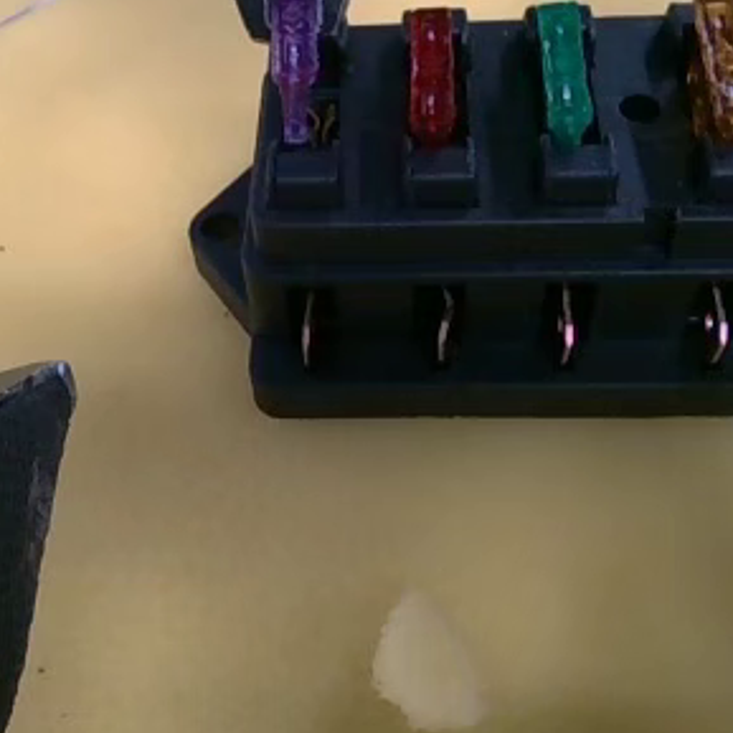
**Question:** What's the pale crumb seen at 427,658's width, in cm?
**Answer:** 1.1cm.

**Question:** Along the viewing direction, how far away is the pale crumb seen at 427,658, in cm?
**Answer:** 10.8cm.

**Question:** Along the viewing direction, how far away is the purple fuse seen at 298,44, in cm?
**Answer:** 11.0cm.

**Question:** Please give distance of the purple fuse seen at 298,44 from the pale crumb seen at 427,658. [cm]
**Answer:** 6.8cm.

